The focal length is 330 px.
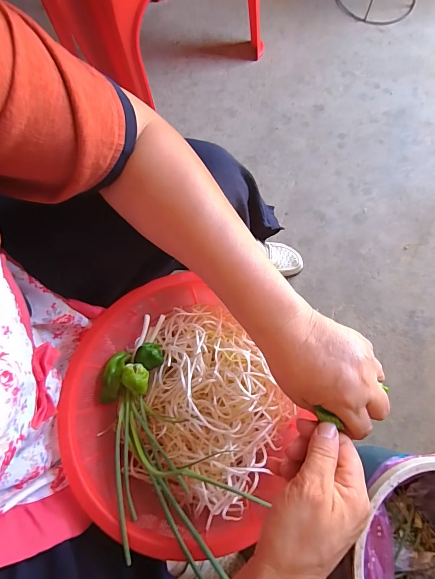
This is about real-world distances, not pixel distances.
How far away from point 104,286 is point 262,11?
3.669 ft

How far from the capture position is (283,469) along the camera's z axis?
0.932ft

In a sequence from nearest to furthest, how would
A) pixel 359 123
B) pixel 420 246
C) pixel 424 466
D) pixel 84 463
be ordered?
1. pixel 84 463
2. pixel 424 466
3. pixel 420 246
4. pixel 359 123

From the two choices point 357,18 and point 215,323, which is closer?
point 215,323

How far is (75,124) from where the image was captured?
0.23 meters

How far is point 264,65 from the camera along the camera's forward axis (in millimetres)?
984

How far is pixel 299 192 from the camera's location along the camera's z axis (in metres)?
0.88

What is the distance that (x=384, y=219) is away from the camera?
0.84 meters

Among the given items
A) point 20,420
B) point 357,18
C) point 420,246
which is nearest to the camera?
point 20,420

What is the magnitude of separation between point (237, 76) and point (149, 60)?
0.27 metres

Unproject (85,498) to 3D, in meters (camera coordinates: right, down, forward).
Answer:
(-0.135, 0.220, 0.382)

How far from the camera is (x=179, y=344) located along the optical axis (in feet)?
1.50

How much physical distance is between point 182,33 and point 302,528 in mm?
1267

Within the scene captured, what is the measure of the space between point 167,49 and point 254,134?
0.40 meters

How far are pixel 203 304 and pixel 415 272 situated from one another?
24.58 inches

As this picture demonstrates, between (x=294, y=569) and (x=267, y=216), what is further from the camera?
(x=267, y=216)

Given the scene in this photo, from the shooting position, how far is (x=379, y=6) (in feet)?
3.29

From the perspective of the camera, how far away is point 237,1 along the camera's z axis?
1.05 meters

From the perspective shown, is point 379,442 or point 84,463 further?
point 379,442

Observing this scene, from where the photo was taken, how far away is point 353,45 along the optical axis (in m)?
0.97

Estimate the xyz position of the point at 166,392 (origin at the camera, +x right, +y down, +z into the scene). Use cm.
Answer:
(-6.0, 13.0, 44.3)

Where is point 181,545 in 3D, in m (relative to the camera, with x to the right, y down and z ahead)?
(-0.034, 0.265, 0.365)

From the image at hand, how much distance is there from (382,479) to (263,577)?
33.3 cm
